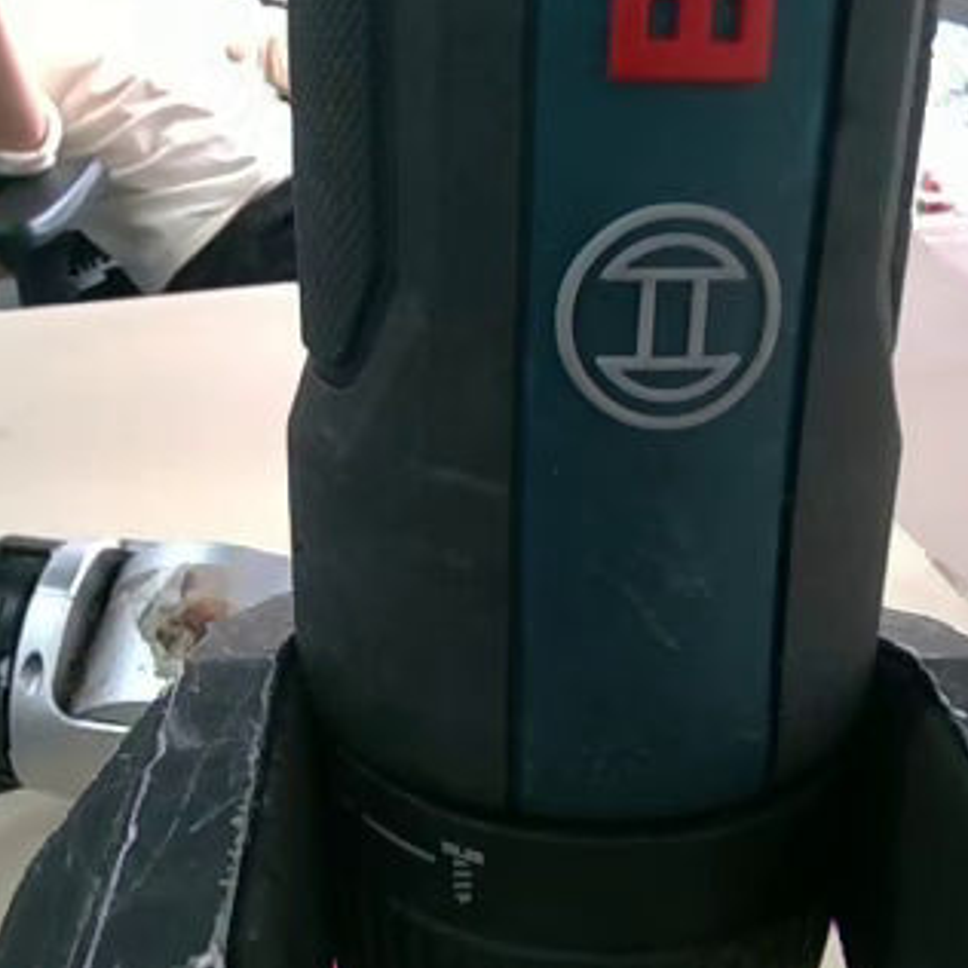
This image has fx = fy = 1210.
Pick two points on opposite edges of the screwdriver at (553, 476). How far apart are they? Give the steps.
True size ≈ 3.5 cm
Opposite edges: (292, 476), (896, 476)
Size in the image = 896 - 292 = 604 px
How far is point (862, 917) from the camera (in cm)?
8.1
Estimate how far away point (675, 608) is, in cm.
6.6
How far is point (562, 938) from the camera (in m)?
0.073
